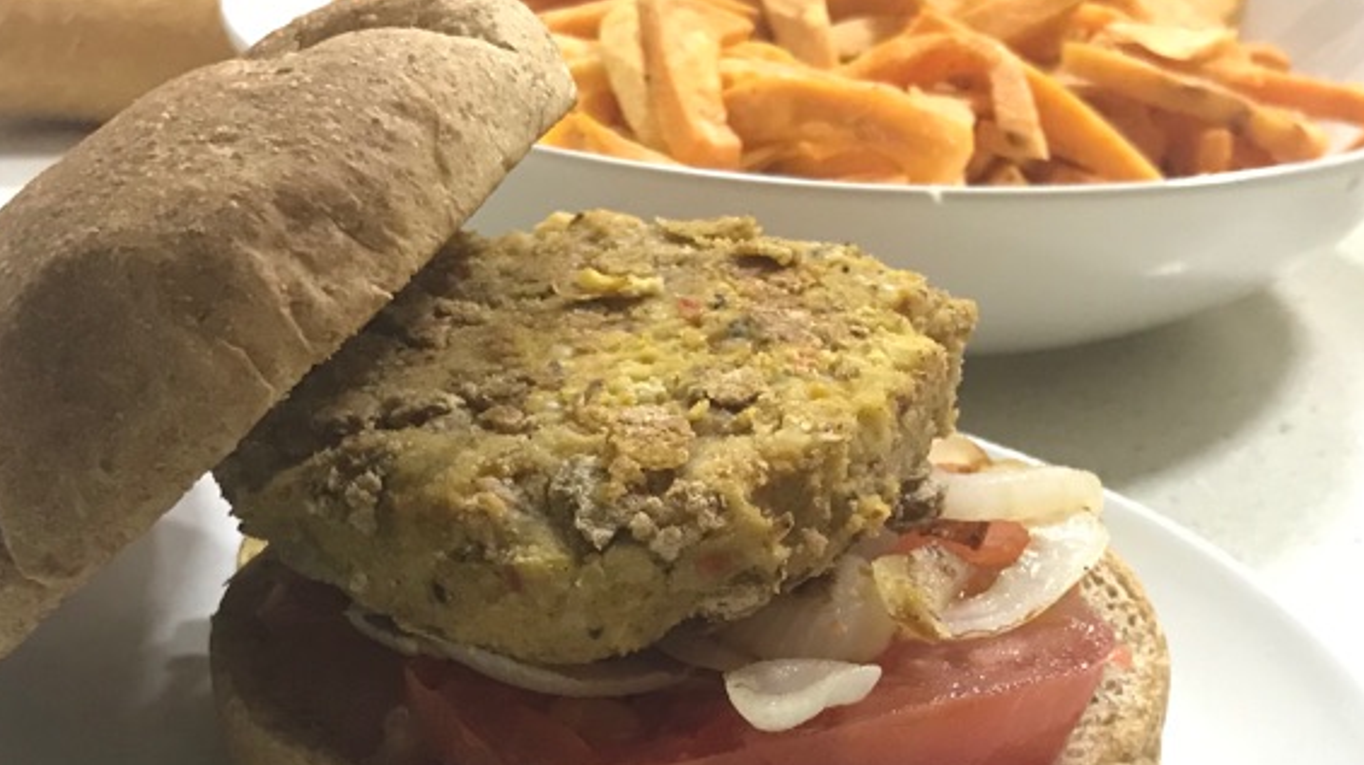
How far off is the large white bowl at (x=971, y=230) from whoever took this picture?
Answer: 47.1cm
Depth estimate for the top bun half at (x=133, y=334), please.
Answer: 31.0cm
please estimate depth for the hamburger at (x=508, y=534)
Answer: 33.0cm
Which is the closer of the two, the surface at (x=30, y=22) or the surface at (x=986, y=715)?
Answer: the surface at (x=986, y=715)
